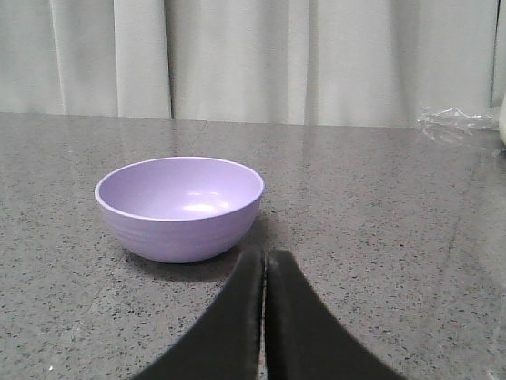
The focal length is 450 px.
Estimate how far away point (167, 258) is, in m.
0.332
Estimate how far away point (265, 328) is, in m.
0.103
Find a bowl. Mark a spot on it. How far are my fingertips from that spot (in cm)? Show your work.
Where the fingertips would meet: at (267, 286), depth: about 12.0 cm
Bowl: at (173, 209), depth: about 41.2 cm
Forward = object depth - fingertip depth = 41.2 - 12.0 = 29.2 cm
Right of the fingertips: about -8.5 cm
Down from the fingertips: about 0.3 cm
Total distance = sqrt(forward^2 + right^2 + down^2) = sqrt(29.2^2 + (-8.5)^2 + 0.3^2) = 30.4 cm
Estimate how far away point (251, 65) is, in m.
0.775
